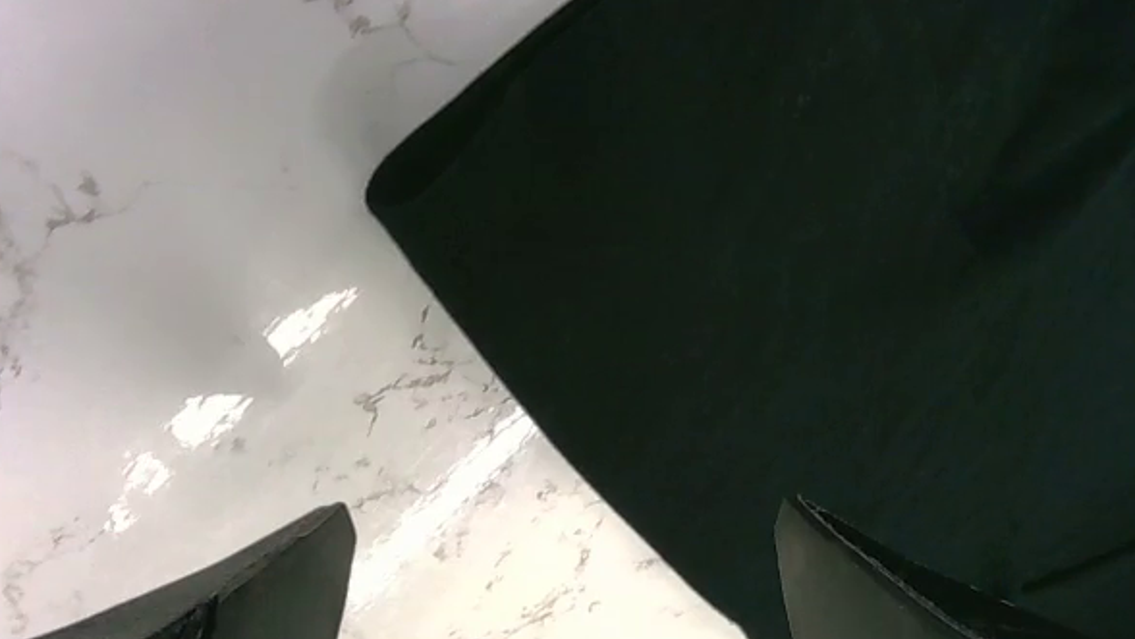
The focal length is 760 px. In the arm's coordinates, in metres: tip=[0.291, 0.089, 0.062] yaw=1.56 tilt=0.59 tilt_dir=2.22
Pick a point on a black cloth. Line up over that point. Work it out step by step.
Black cloth: pixel (782, 226)
Going straight down, the gripper lands at: (459, 401)
Offset right in the image ≈ 0.097 m
Offset up in the image ≈ 0.033 m
Image right, in the arm's axes = (cos(yaw), sin(yaw)) = (cos(1.56), sin(1.56)) = (0.011, 1.000)
Image up, in the arm's axes = (-sin(yaw), cos(yaw)) = (-1.000, 0.011)
Move = offset right × image right + offset up × image up = 0.097 × (0.011, 1.000) + 0.033 × (-1.000, 0.011) = (-0.032, 0.097) m
Goal = tip + move = (0.291, 0.089) + (-0.032, 0.097) = (0.259, 0.186) m
Distance to move = √((-0.032)² + 0.097²) = 0.102 m
Lined up to begin with (within 0.02 m)? 0.102 ≥ 0.02, so no
